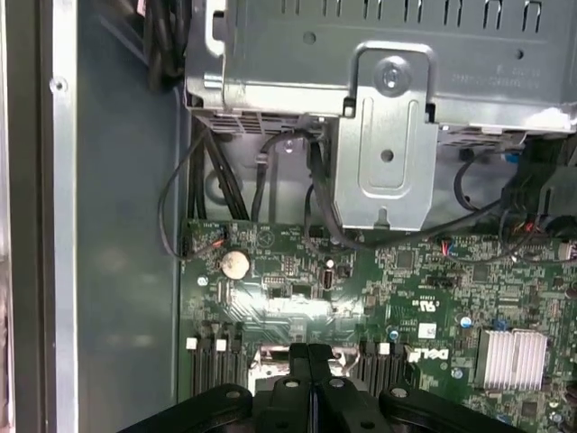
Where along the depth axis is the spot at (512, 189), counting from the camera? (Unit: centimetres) 20.7 centimetres.
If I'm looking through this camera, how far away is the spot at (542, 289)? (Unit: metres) 0.269 metres.
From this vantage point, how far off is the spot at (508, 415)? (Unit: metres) 0.280 metres.
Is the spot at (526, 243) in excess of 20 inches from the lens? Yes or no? No.
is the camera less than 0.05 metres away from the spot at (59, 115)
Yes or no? No.
